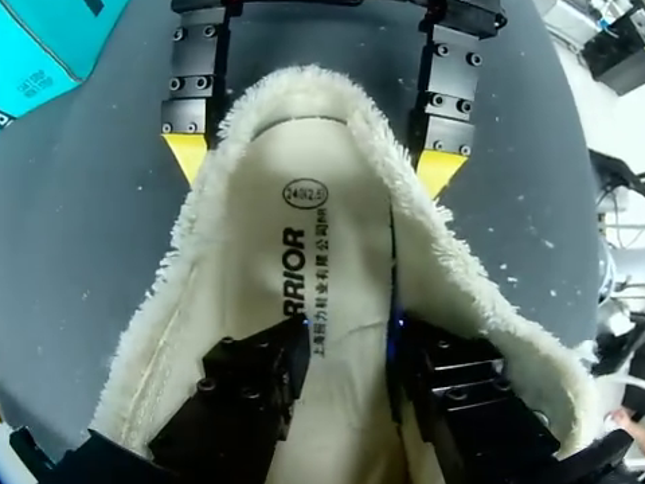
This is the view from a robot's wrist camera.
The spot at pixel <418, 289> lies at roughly 96 mm from the camera.
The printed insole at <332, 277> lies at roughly 109 mm from the camera.
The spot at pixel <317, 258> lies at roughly 108 mm from the camera.
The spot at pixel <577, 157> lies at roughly 145 mm from the camera.
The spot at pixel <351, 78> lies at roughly 136 mm from the camera.
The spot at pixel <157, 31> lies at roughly 131 mm from the camera.
